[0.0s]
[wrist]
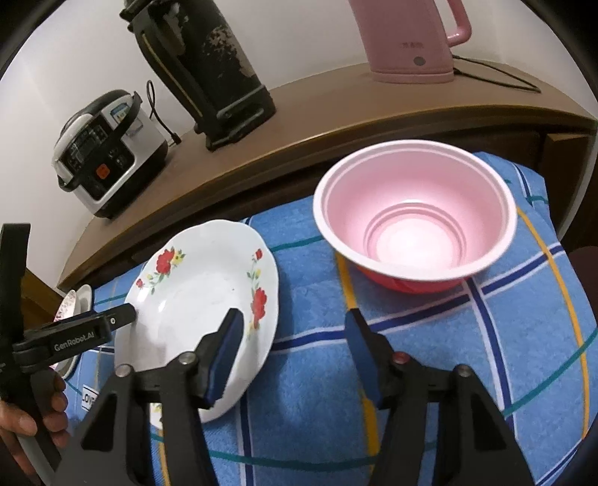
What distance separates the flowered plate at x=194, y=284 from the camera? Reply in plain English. I'd estimate 8 inches.
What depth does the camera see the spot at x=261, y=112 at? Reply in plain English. It's about 10 inches away.
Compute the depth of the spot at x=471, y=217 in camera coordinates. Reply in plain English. 4 inches or so.
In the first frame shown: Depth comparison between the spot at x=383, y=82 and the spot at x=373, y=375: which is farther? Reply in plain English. That's the spot at x=383, y=82.
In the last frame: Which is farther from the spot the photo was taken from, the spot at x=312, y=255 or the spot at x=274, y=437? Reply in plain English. That's the spot at x=312, y=255.
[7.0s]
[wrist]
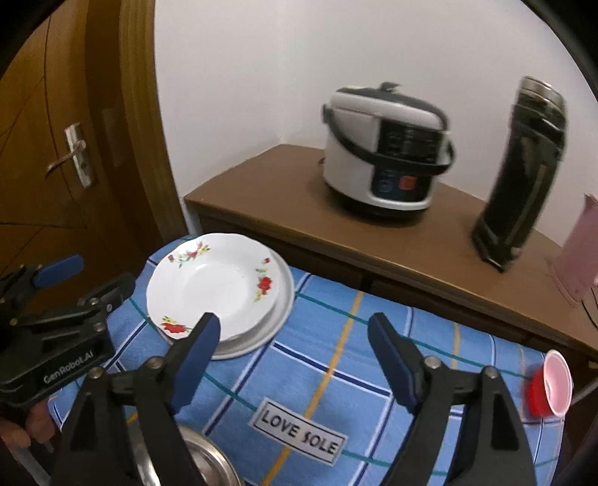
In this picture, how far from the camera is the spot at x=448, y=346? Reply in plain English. I'd say 9 inches.
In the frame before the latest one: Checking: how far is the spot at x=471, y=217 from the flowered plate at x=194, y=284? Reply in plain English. About 9 inches apart.
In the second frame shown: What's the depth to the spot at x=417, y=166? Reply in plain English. Somewhere near 10 inches.
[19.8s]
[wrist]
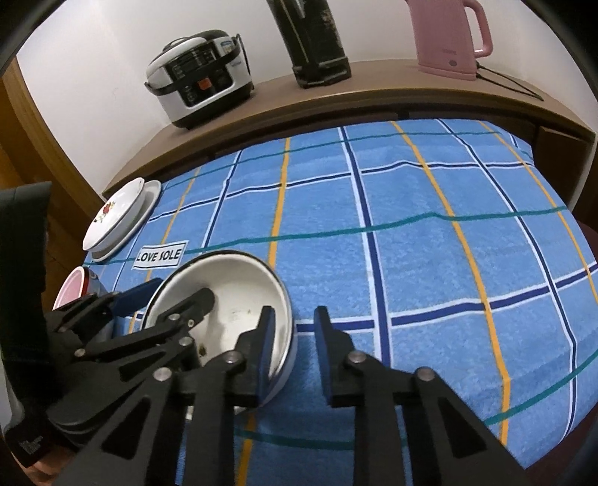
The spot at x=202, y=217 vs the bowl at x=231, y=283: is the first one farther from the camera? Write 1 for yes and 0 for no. 1
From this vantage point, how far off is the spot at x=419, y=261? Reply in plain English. Approximately 6 inches.
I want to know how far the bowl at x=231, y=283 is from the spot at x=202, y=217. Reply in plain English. 5 inches or so.
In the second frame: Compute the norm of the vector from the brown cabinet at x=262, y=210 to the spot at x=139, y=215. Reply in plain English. approx 11 inches
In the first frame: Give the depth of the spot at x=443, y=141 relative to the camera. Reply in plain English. Looks like 7 inches.
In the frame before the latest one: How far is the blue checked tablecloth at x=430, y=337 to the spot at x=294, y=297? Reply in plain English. Somewhere around 8 inches.
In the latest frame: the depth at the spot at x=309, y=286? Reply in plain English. Estimated at 7 inches.
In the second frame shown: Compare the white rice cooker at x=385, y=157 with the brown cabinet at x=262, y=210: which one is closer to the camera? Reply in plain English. The white rice cooker sits closer.
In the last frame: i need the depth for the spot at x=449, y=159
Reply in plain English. 8 inches or so.
